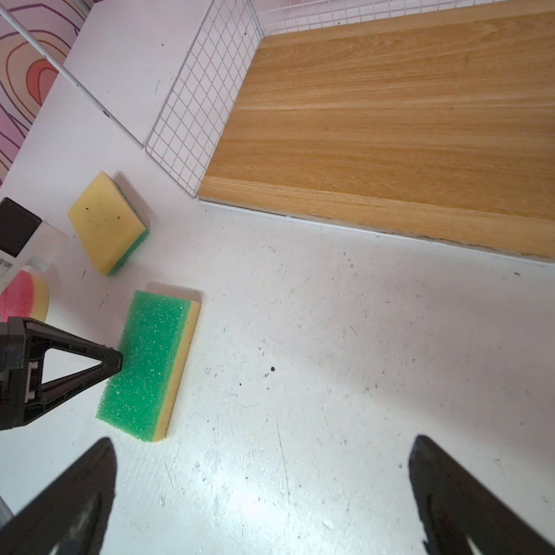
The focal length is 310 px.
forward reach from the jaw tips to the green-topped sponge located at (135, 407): 135 mm.
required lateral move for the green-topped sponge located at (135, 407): Left.
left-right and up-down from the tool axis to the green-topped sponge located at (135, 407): Left: 113 mm, then down: 133 mm.
